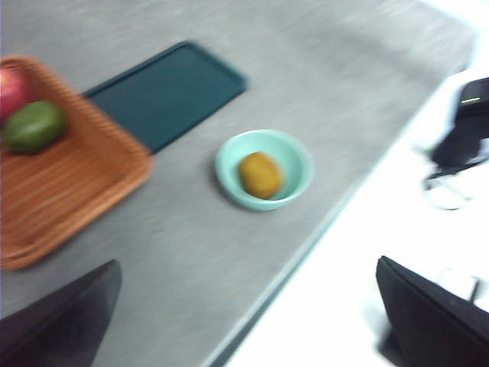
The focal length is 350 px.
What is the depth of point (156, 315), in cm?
38.1
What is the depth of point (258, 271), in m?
0.43
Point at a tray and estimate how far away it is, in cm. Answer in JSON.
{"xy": [164, 95], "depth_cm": 57.2}
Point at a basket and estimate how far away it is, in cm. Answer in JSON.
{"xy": [69, 184], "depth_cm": 44.5}
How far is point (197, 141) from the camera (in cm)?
53.2
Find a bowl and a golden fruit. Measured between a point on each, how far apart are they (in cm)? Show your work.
Bowl: pixel (298, 157), depth ≈ 49.4 cm
Golden fruit: pixel (260, 174), depth ≈ 45.6 cm
Offset in the image plane ≈ 6.1 cm
Depth offset = 49.4 - 45.6 = 3.8 cm
Straight-line distance = √(offset in the image plane² + depth offset²) = √(6.1² + 3.8²) = 7.2 cm
